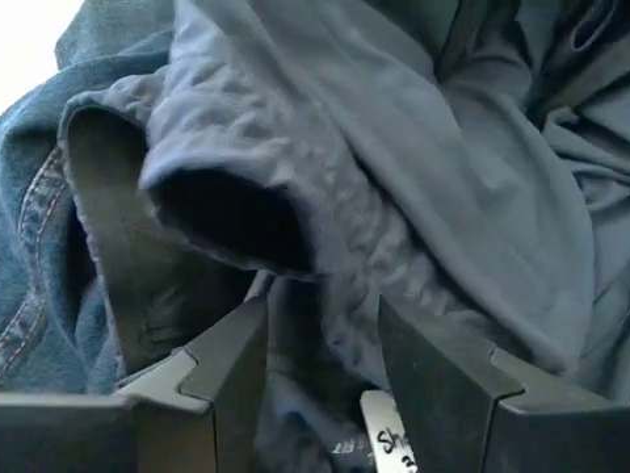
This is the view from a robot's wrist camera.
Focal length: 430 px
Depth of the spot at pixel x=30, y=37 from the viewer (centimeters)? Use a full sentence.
Measured from the camera, the spot at pixel x=30, y=37 is 23.0 centimetres away.
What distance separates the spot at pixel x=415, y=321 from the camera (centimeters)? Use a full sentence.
The spot at pixel x=415, y=321 lies at roughly 8.7 centimetres from the camera.
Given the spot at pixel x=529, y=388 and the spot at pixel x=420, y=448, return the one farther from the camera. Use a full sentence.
Of the pair the spot at pixel x=529, y=388 and the spot at pixel x=420, y=448, the one farther out is the spot at pixel x=420, y=448.
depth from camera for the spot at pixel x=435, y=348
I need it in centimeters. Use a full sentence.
Relative to the camera, the spot at pixel x=435, y=348 sits at a depth of 7.6 centimetres.
